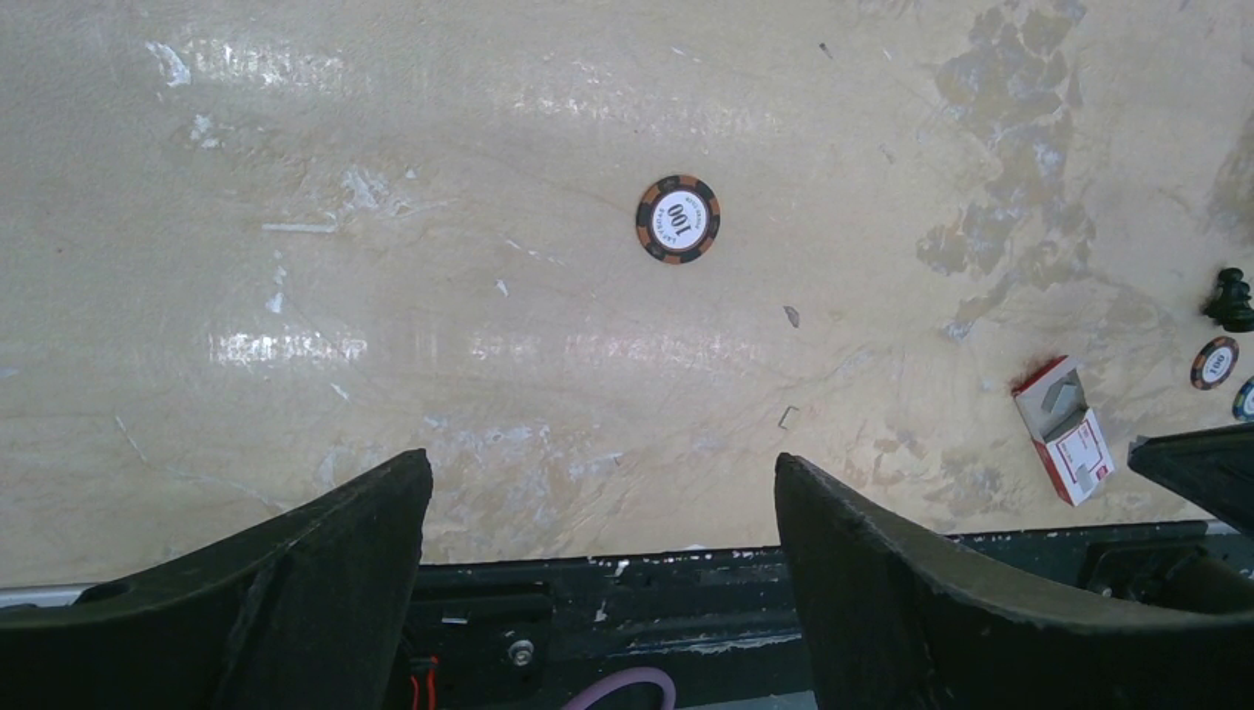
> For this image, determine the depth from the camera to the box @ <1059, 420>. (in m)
0.409m
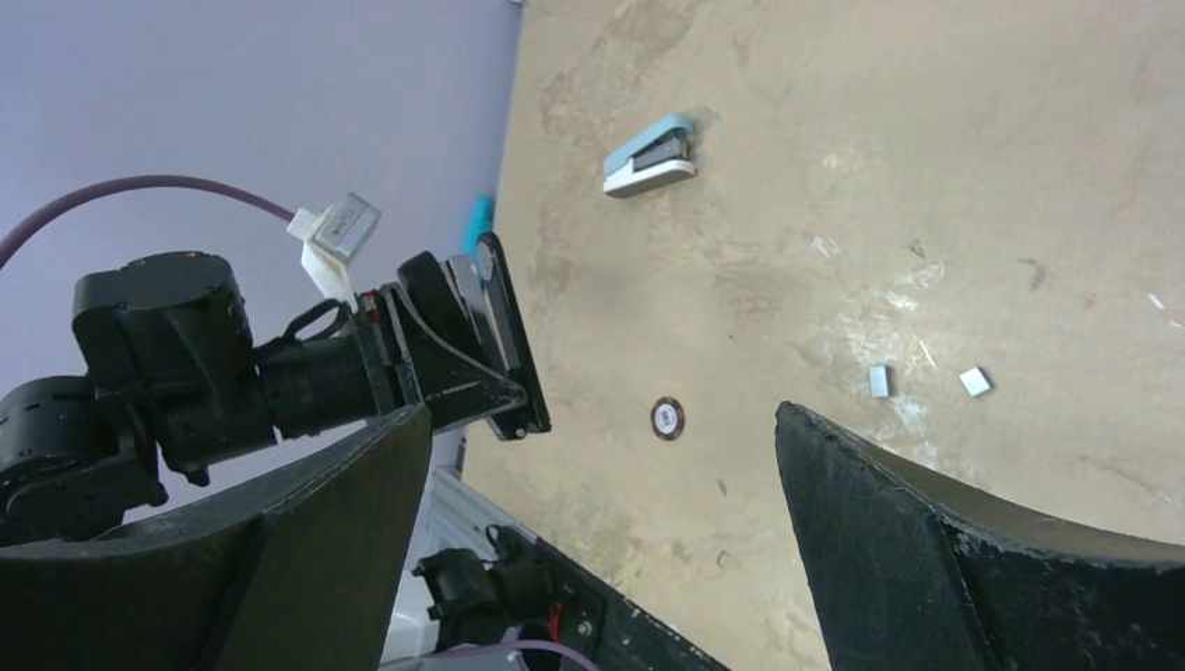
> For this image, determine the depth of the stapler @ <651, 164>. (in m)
0.556m
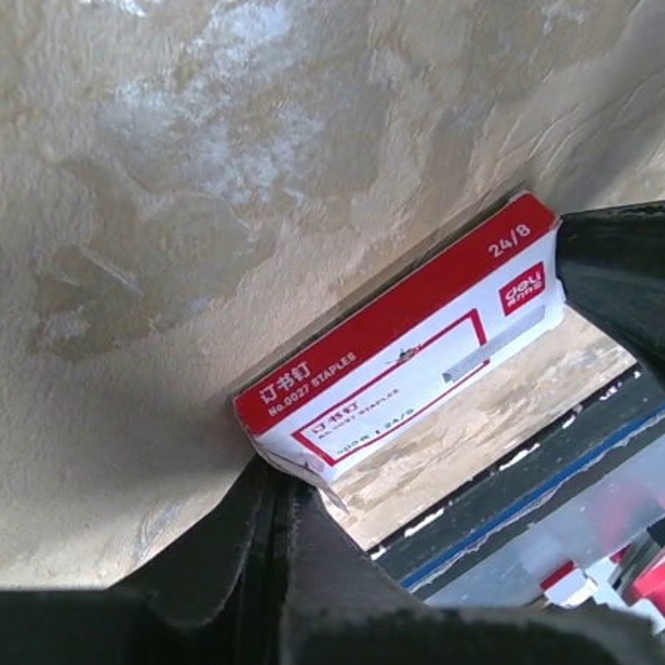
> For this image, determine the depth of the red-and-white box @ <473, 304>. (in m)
0.121m
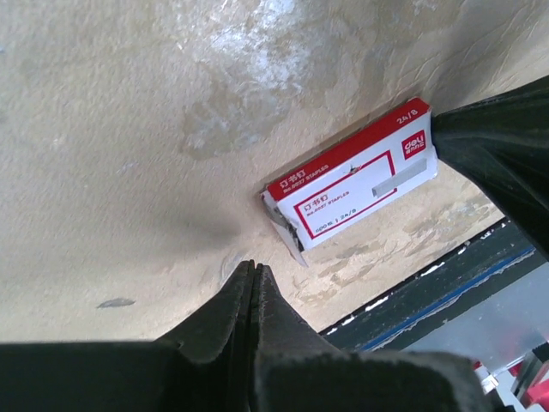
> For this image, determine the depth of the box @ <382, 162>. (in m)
0.144m
